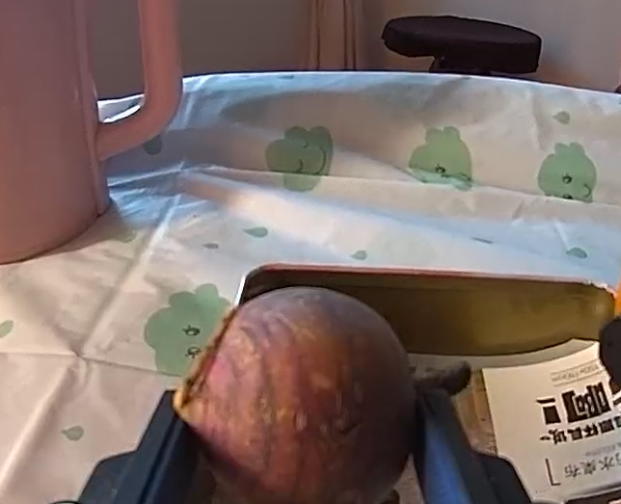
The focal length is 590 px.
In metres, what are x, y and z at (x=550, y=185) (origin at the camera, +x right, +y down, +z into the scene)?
(0.168, -0.047, 0.389)

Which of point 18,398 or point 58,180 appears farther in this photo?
point 58,180

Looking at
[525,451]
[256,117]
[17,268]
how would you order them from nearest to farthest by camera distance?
[525,451] → [17,268] → [256,117]

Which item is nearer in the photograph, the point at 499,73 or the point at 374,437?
the point at 374,437

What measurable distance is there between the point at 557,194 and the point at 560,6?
220.7 centimetres

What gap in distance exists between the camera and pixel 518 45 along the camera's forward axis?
1.881m

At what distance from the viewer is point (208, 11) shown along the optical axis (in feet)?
5.440

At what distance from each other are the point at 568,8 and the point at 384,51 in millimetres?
828

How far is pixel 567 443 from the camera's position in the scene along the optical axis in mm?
199

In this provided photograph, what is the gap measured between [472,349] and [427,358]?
0.066ft

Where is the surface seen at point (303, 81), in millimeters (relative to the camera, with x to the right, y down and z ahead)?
(-5, -127, 427)

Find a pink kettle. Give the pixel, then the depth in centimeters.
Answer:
(10, 69), 27.6 centimeters

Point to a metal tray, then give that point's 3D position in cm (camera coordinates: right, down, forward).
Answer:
(419, 296), at (4.4, 1.8, 23.2)

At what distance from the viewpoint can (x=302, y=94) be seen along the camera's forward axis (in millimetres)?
412

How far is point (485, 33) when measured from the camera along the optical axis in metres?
2.006

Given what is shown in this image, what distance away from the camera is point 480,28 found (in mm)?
2075

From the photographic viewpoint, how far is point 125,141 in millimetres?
351

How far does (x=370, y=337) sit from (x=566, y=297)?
0.489 ft

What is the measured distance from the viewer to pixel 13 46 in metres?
0.272

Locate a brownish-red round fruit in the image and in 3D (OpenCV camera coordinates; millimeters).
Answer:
(306, 409), at (-1, 27, 97)
